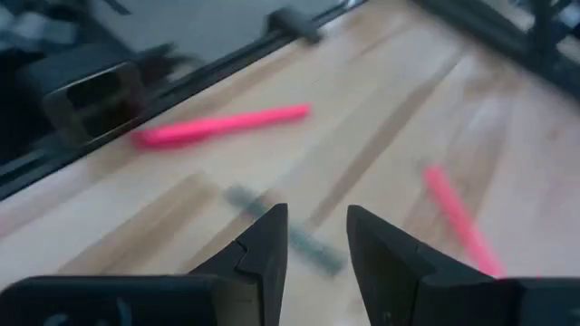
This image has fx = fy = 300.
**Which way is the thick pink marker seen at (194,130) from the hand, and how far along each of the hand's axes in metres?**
0.08 to the left, 0.01 up and 0.11 forward

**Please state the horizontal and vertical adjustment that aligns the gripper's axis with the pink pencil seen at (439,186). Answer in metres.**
0.11 to the right and 0.05 down

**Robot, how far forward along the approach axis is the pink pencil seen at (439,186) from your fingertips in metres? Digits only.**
0.12

